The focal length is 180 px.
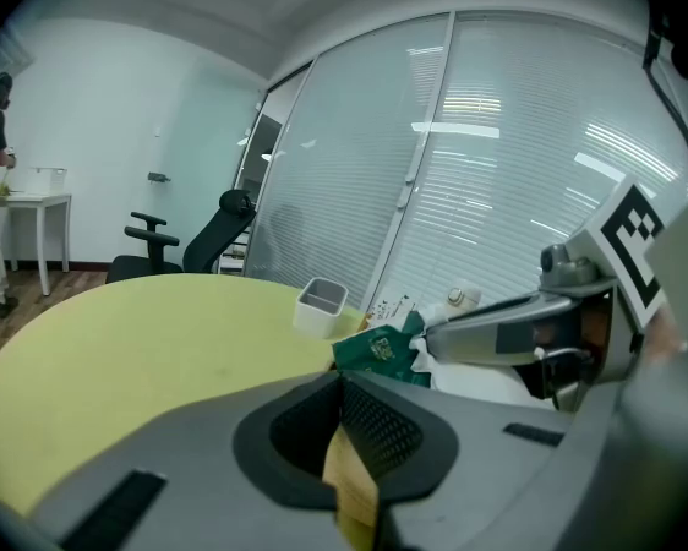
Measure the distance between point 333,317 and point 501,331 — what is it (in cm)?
28.0

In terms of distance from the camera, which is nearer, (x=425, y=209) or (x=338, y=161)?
(x=425, y=209)

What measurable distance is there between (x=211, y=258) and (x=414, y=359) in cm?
106.0

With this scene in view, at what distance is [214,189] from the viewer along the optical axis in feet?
5.17

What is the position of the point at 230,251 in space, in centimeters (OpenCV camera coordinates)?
(-158.4, -34.9, 231.2)

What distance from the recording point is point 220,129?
4.507ft

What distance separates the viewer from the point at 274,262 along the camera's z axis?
105.3 cm

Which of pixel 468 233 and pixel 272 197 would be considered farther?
pixel 272 197

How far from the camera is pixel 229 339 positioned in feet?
0.82

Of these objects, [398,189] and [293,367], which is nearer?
[293,367]

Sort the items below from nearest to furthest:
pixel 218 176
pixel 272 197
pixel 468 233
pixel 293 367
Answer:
pixel 293 367, pixel 468 233, pixel 272 197, pixel 218 176

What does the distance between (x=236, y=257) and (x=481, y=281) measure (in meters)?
2.71

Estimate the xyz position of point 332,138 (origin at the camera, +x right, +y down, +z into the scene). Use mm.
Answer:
(-53, -700, 821)

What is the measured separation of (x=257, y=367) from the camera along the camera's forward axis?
0.22 metres

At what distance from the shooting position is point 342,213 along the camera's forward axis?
76.0cm

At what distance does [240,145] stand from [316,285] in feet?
6.98

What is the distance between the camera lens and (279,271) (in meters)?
1.02

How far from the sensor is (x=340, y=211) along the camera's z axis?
0.77 meters

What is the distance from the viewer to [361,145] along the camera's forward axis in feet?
2.34

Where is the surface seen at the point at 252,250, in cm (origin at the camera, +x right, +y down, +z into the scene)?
(-66.1, -18.8, 124.2)

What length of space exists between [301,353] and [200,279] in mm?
335

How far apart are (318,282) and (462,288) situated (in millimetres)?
306

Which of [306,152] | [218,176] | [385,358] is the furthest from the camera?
[218,176]
